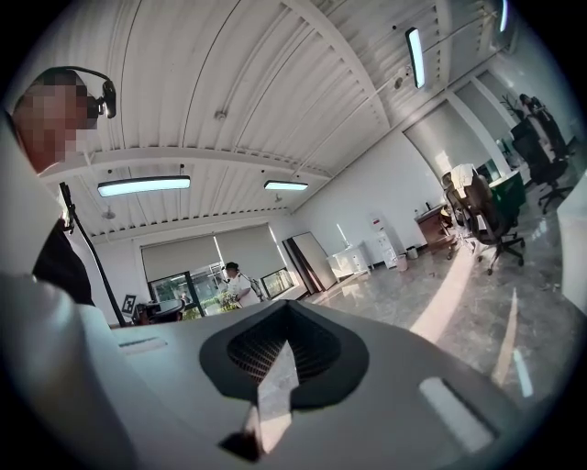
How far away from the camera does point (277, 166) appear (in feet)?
7.799

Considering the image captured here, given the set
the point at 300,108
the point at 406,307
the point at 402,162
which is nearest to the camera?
the point at 406,307

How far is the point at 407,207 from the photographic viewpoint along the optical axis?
101.80 inches

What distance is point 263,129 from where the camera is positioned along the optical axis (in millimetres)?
1717

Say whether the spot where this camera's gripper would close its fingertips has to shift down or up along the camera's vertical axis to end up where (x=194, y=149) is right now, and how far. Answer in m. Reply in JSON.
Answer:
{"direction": "up", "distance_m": 1.157}

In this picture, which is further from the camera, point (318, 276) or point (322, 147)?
point (318, 276)

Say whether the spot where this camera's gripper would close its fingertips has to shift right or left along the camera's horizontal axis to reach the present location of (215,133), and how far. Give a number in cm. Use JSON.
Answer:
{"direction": "left", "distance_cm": 93.6}

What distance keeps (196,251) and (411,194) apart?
5.221 meters

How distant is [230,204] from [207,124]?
2085 millimetres

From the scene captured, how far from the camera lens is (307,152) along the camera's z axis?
2605 mm

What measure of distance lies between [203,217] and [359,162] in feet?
13.989

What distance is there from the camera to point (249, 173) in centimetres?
250.4

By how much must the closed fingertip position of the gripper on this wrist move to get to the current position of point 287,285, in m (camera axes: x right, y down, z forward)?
(-0.017, 1.633, 4.111)

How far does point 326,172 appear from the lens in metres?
3.644

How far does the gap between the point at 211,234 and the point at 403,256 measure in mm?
4476

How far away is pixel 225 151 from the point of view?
1.773m

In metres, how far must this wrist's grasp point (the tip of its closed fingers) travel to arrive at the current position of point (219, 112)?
1.977

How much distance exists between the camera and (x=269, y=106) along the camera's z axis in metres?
1.401

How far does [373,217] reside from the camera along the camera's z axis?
2909 millimetres

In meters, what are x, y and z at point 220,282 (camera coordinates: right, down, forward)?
(-1.640, 1.220, 3.047)

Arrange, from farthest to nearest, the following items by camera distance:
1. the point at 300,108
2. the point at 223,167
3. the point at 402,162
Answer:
1. the point at 402,162
2. the point at 223,167
3. the point at 300,108

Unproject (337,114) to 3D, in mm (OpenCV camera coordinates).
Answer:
(831, -2004, 1855)

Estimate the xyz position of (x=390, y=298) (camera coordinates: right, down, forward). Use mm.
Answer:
(1523, 998, 1667)

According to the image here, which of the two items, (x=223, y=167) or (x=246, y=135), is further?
(x=223, y=167)

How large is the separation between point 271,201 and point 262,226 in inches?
36.01

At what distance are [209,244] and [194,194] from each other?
4.736ft

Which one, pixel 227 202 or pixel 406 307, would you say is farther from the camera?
pixel 227 202
